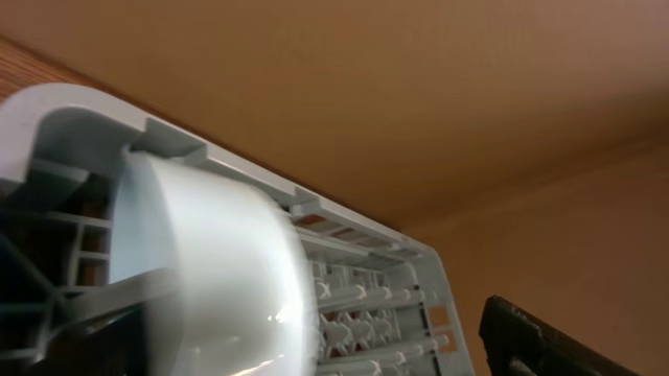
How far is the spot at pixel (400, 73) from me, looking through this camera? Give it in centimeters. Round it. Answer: 28 centimeters, roughly.
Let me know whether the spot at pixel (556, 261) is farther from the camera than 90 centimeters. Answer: No
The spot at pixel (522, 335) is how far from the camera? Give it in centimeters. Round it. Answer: 8 centimeters or so.
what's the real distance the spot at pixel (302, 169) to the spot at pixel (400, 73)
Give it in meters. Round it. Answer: I'd say 0.17 meters.
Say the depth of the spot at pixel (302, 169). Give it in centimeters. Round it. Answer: The depth is 40 centimeters.
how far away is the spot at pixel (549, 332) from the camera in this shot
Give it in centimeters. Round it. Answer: 7 centimeters or so.
